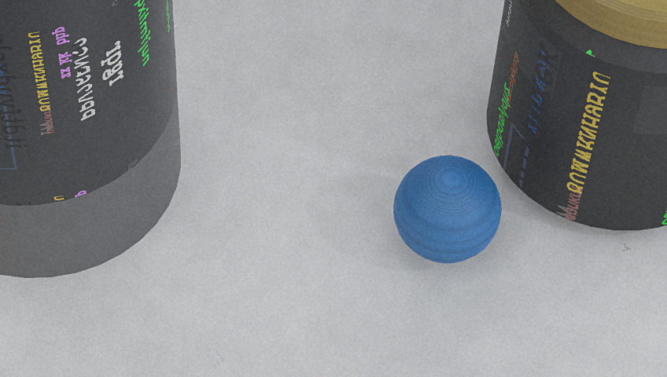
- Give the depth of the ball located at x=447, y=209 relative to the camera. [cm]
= 57.2
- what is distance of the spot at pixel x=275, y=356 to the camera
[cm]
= 57.7
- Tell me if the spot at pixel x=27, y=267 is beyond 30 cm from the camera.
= yes
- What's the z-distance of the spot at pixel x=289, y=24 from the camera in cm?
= 64.9
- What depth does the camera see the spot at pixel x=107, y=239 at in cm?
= 58.5
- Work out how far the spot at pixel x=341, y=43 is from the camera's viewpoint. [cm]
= 64.5
